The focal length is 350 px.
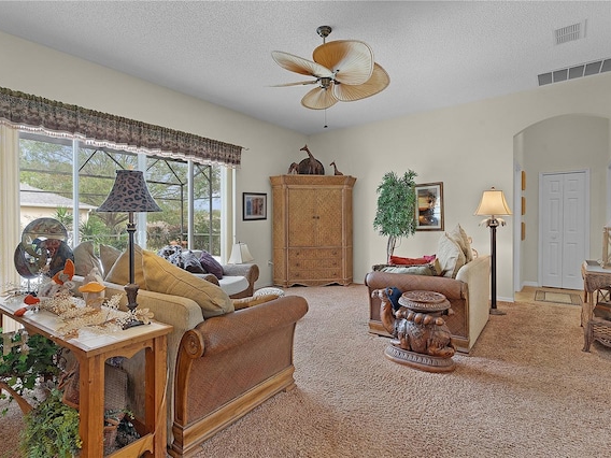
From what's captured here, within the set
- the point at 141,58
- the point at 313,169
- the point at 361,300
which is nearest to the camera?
the point at 141,58

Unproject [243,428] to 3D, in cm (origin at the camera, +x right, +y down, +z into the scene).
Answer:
(-34, 110, 192)

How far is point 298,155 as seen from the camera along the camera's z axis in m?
6.85

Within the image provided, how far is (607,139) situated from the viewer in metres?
5.62

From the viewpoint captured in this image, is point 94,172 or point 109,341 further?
point 94,172

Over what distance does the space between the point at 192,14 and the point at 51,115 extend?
175 centimetres

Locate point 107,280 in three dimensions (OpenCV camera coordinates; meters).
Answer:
(-1.33, 0.34, 2.30)

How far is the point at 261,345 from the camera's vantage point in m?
2.15

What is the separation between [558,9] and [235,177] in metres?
4.26

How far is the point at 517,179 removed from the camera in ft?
18.5

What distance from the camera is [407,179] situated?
5.54 metres

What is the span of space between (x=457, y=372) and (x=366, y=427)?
3.61ft

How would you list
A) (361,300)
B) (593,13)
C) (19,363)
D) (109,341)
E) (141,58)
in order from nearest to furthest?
(109,341) < (19,363) < (593,13) < (141,58) < (361,300)

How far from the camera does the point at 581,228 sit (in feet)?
19.3

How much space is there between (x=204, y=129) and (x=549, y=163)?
575cm

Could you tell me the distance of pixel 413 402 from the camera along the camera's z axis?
2253 mm

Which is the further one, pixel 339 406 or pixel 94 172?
pixel 94 172

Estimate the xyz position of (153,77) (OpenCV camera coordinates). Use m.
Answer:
(-1.85, -1.84, 4.18)

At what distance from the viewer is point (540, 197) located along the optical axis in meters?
6.20

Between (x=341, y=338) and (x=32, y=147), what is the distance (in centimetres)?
363

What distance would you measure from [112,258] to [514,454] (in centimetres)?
280

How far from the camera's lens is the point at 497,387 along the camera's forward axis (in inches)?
96.7

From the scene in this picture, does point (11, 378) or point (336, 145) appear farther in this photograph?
point (336, 145)
